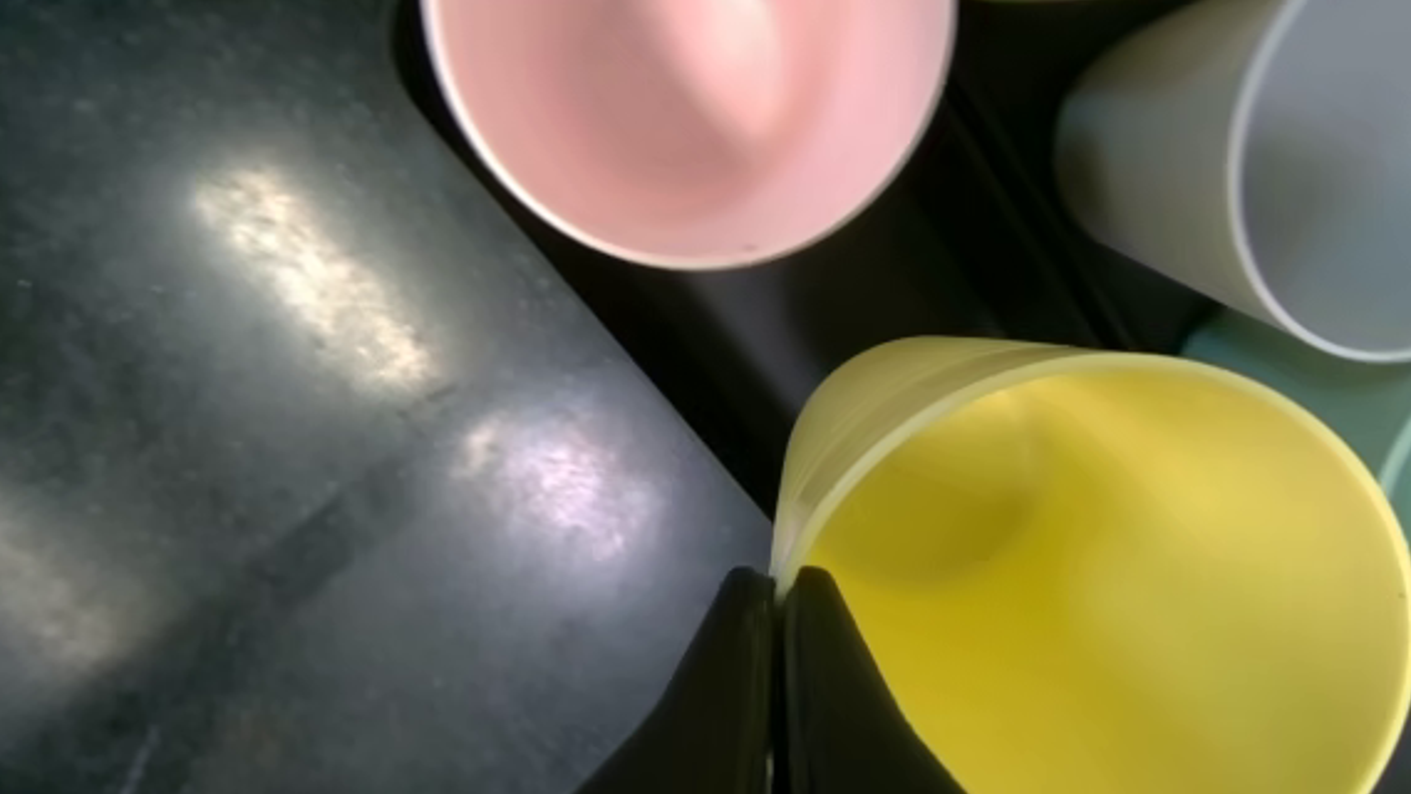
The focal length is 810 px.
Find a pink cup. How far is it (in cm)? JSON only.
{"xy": [693, 65], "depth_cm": 19.9}
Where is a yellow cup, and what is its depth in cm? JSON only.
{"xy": [1102, 534], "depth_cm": 14.6}
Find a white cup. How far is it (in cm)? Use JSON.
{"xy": [1300, 147], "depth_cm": 16.7}
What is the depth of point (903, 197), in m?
0.21
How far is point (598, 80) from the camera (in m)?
0.20
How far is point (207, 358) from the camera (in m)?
0.20
